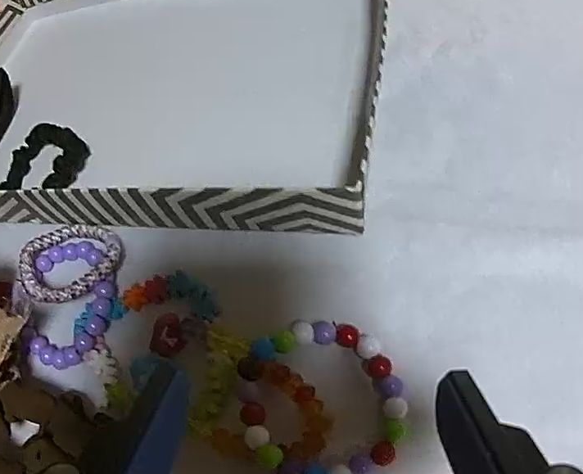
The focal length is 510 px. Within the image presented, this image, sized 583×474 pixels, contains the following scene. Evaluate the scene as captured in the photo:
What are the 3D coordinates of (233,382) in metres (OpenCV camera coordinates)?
(-0.024, 0.059, 0.199)

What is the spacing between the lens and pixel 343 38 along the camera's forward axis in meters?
0.295

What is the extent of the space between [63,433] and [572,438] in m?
0.202

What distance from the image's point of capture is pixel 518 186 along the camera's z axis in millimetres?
223

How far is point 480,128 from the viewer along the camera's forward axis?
0.245m

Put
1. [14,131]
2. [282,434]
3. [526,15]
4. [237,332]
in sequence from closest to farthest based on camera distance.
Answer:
[282,434] < [237,332] < [526,15] < [14,131]

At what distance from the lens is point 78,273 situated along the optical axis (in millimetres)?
242

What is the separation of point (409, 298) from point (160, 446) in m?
0.136

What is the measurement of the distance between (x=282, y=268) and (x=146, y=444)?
0.141 m

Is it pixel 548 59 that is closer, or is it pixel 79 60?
pixel 548 59

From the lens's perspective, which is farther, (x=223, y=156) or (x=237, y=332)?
(x=223, y=156)

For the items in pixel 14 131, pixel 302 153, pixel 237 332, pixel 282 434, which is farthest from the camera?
pixel 14 131

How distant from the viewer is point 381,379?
18.7 centimetres

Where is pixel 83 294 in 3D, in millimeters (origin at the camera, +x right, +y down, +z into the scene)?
(-98, 26, 220)

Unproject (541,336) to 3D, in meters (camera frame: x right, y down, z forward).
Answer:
(0.103, 0.040, 0.185)

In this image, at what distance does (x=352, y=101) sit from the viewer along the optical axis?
0.265m

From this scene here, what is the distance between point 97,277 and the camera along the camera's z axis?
0.219m

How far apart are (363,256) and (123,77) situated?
0.694 feet

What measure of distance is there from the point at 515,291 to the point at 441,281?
33 mm

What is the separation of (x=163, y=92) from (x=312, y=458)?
0.230 m

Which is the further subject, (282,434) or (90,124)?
(90,124)

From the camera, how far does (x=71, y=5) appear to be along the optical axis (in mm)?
383

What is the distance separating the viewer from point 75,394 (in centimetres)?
20.9
